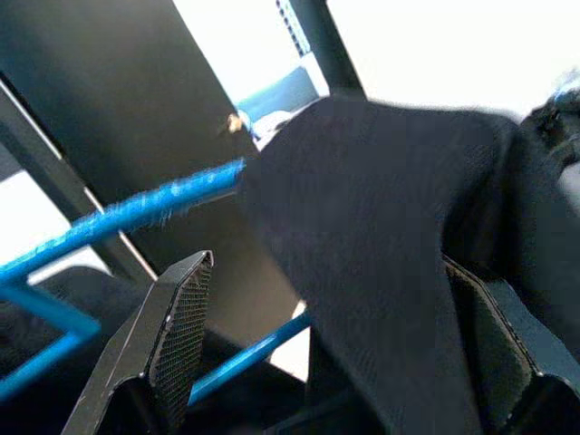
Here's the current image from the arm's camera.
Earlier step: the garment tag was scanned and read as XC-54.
**Question:** what is distance of the point near (380,227) to the camera
Measure in centimeters.
**Answer:** ~8.8 centimeters

**Question:** Estimate the distance between the camera and the spot at pixel (385,47). Measure in centimeters.
**Answer:** ~88.3 centimeters

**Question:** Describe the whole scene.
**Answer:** A tilted, close-up view shows dark fabric between two black gripper fingers with textured pads. A blue hanger comes in from the left, and behind it are a dark brown panel and bright white areas.

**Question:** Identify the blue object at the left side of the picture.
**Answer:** It is a blue clothes hanger.

**Question:** What is the depth value of the spot at pixel (343,59)? Measure in centimeters.
**Answer:** ~88.6 centimeters

**Question:** Work out how far the spot at pixel (466,170) is from the camera's viewpoint. Measure in centimeters.
**Answer:** ~9.0 centimeters

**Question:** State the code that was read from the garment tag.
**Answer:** XC-54

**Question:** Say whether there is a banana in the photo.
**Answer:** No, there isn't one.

